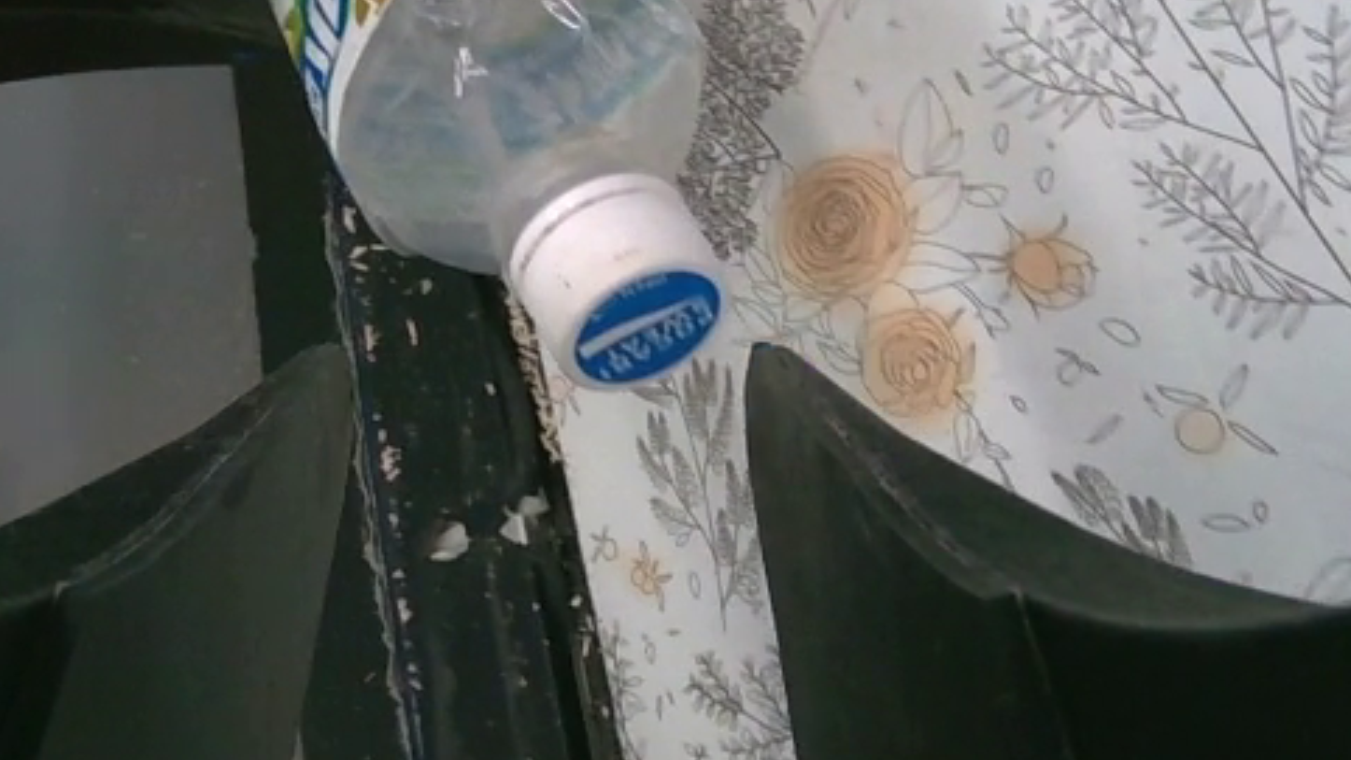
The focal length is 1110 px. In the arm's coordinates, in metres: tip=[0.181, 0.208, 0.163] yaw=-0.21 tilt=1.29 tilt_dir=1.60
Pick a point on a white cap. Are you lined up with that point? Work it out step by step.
White cap: pixel (609, 270)
Spot straight below the gripper: (964, 468)
Offset right in the image ≈ 0.003 m
Offset up in the image ≈ 0.016 m
Image right, in the arm's axes = (cos(yaw), sin(yaw)) = (cos(-0.21), sin(-0.21)) = (0.978, -0.208)
Image up, in the arm's axes = (-sin(yaw), cos(yaw)) = (0.208, 0.978)
Move = offset right * image right + offset up * image up = 0.003 * (0.978, -0.208) + 0.016 * (0.208, 0.978) = (0.006, 0.015) m
New position = tip + move = (0.181, 0.208) + (0.006, 0.015) = (0.187, 0.223) m
Distance to move = sqrt(0.006^2 + 0.015^2) = 0.016 m
Lined up (within 0.02 m)? 0.016 < 0.02, so yes
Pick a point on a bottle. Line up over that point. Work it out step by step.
Bottle: pixel (497, 63)
Spot straight below the gripper: (964, 468)
Offset right in the image ≈ -0.018 m
Offset up in the image ≈ 0.054 m
Image right, in the arm's axes = (cos(yaw), sin(yaw)) = (cos(-0.21), sin(-0.21)) = (0.978, -0.208)
Image up, in the arm's axes = (-sin(yaw), cos(yaw)) = (0.208, 0.978)
Move = offset right * image right + offset up * image up = -0.018 * (0.978, -0.208) + 0.054 * (0.208, 0.978) = (-0.006, 0.057) m
New position = tip + move = (0.181, 0.208) + (-0.006, 0.057) = (0.175, 0.265) m
Distance to move = sqrt((-0.006)^2 + 0.057^2) = 0.057 m
Lined up already (within 0.02 m)? 0.057 >= 0.02, so no
